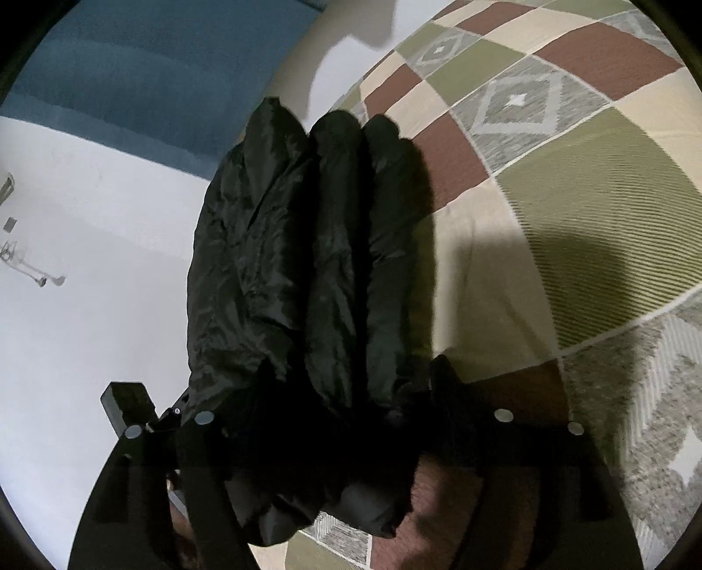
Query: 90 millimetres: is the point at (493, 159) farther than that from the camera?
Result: yes
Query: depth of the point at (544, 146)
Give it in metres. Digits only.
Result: 0.105
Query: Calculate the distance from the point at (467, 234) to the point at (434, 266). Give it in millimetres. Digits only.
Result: 27
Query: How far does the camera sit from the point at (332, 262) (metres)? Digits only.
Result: 0.119
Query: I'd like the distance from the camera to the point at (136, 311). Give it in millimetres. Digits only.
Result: 864
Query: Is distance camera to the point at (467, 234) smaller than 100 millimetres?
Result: no
